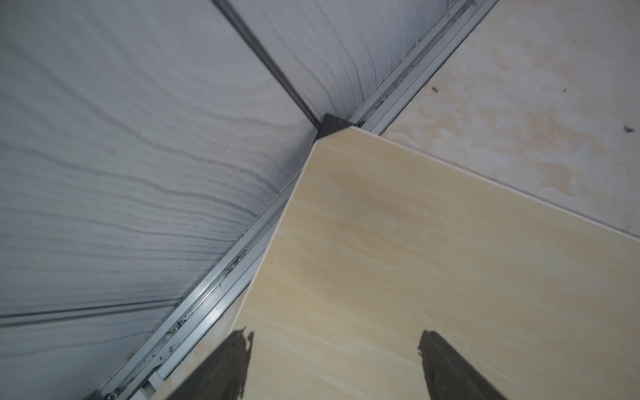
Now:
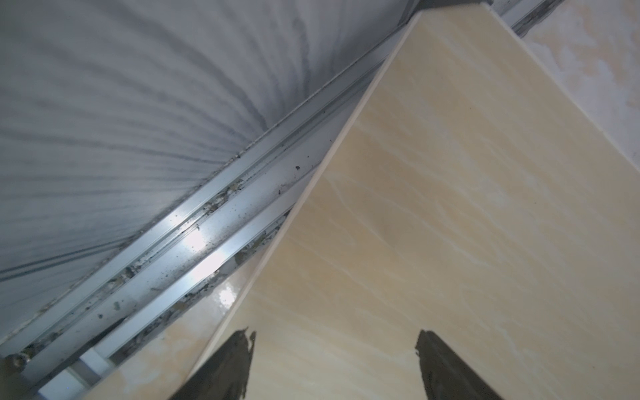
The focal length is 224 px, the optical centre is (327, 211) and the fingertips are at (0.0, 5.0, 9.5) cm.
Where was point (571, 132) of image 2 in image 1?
[434, 172]
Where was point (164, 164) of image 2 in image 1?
[195, 243]
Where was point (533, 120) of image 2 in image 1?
[403, 173]
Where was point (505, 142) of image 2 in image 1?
[386, 189]
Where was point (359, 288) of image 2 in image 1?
[309, 298]
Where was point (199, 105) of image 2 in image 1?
[206, 211]
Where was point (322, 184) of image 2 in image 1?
[278, 237]
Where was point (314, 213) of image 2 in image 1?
[275, 255]
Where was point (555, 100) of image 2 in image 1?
[416, 157]
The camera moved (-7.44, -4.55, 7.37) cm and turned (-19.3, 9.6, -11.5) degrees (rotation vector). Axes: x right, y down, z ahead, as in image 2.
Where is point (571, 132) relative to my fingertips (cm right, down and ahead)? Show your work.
Match in image 1: (434, 172)
Lens distortion: small
Without the rotation = (434, 172) rotated by (19.3, -9.6, 11.5) degrees = (413, 113)
Disparity in x = 413 - 571 = -158 px
Pixels from centre = 413 - 327 = 86 px
Depth = (focal length · move right - pixels from centre · move ahead) / disparity = (224 · (-7.44) - 86 · 7.37) / (-158) = (-1666.56 - 633.82) / (-158) = -2300.38 / (-158) = 14.6 cm
Right of the camera ≈ 15.9 cm
Down from the camera ≈ -4.9 cm
Offset = (right, down, depth) - fingertips = (15.9, -4.9, 14.6) - (0.0, 5.0, 9.5) = (15.9, -9.9, 5.1) cm
Is that point where the fingertips would close? no
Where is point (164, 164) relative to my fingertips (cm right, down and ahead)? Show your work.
Match in image 1: (195, 243)
Lens distortion: small, but non-square pixels can throw off triangulation
Depth by eye ≈ 10.4 cm
Right of the camera ≈ -7.6 cm
Down from the camera ≈ -2.0 cm
Offset = (right, down, depth) - fingertips = (-7.6, -2.0, 10.4) - (0.0, 5.0, 9.5) = (-7.6, -7.0, 0.9) cm
Is that point where the fingertips would close? no
